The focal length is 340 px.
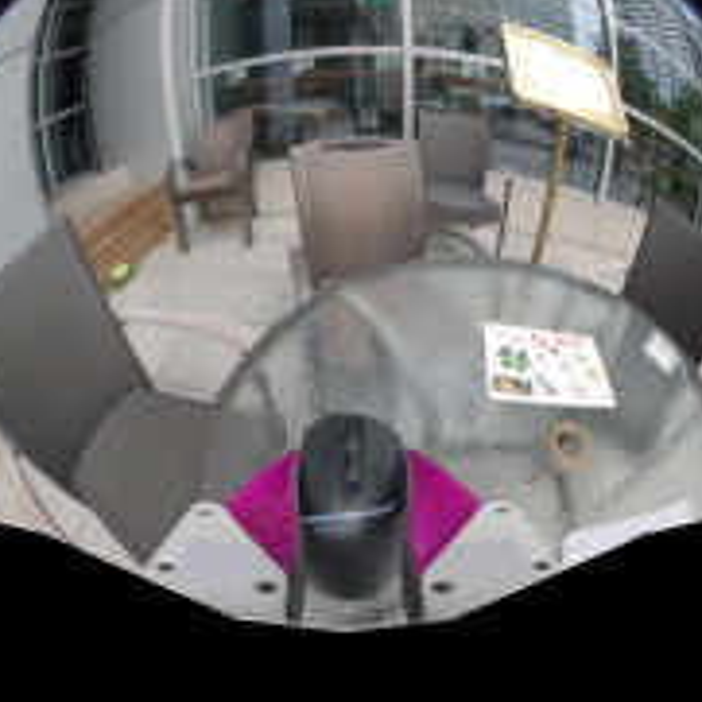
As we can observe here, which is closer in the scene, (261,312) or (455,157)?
(261,312)

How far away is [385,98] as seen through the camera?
2.107 metres

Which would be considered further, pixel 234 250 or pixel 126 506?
pixel 234 250

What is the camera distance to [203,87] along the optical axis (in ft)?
6.766

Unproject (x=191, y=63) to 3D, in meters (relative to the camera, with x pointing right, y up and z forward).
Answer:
(-1.325, 2.341, 1.770)

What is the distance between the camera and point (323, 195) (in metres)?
1.097

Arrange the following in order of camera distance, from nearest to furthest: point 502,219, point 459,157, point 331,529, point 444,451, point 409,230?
1. point 331,529
2. point 444,451
3. point 409,230
4. point 502,219
5. point 459,157

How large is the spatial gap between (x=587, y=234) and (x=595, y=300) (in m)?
2.534

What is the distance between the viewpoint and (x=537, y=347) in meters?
0.482

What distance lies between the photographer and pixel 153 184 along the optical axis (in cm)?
227.4

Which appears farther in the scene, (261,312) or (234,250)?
(234,250)

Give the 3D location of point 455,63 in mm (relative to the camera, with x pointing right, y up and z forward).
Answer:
(801, 2104, 1731)

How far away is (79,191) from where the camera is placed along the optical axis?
1815 mm

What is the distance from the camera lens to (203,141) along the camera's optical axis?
7.108 feet

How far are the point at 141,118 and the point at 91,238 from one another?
1184mm

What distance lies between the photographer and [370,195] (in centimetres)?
113.7

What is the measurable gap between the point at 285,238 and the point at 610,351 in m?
2.334

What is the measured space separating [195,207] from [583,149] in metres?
3.512

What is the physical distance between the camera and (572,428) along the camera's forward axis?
37.1 cm

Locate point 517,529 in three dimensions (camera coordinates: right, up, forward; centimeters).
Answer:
(5.1, -5.6, 8.4)

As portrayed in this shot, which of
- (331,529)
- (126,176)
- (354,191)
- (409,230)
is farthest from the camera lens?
(126,176)

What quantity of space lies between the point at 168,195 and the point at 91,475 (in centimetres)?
205.9

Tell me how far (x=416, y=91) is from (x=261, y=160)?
1.498 m
